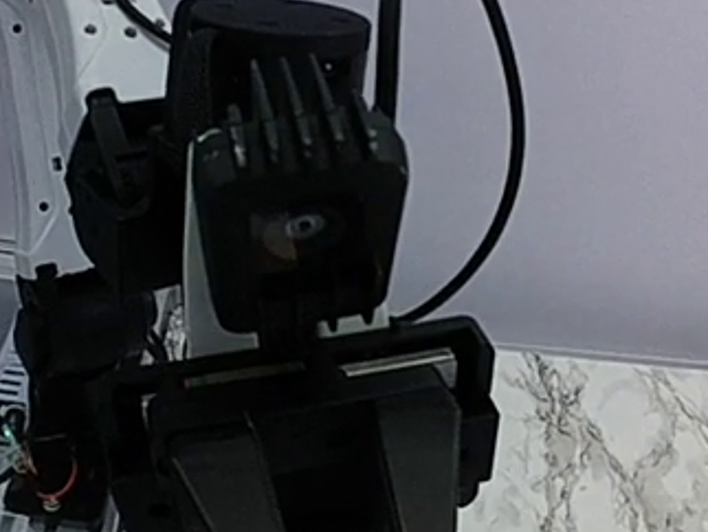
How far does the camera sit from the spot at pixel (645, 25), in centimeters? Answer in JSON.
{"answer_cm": 61.9}

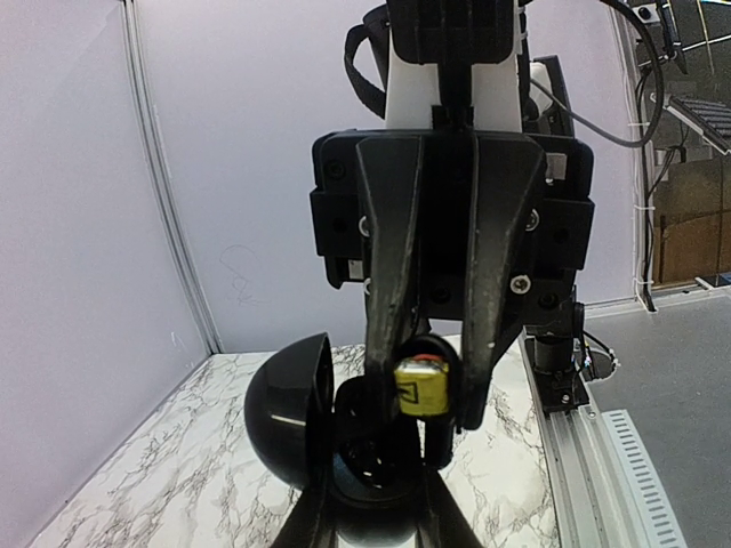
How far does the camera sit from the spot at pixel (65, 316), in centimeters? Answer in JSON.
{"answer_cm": 54.2}

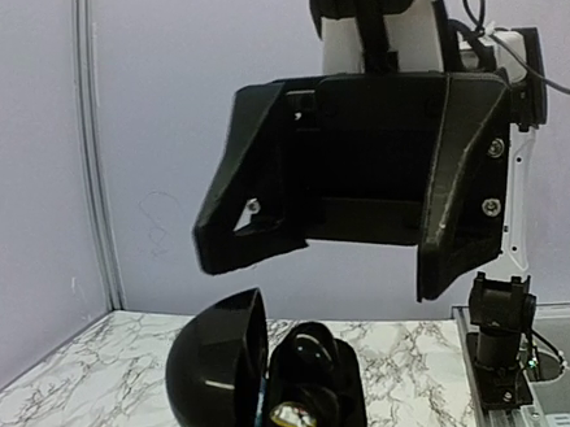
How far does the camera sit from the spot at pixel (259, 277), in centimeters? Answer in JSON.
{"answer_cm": 84.4}

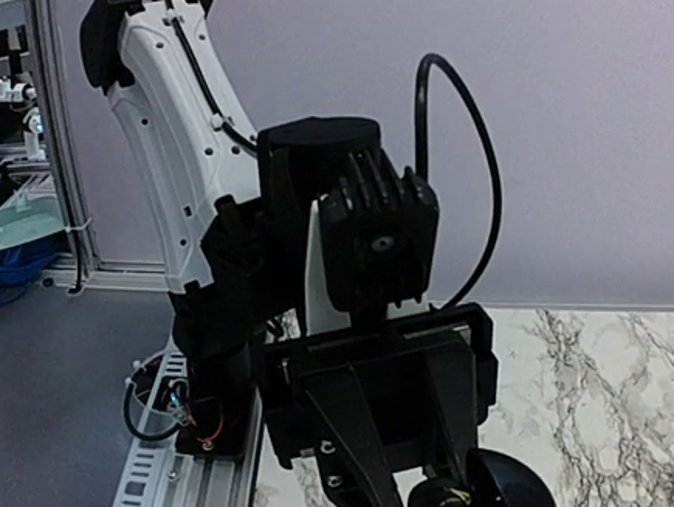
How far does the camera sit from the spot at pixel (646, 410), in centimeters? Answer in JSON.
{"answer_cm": 52.6}

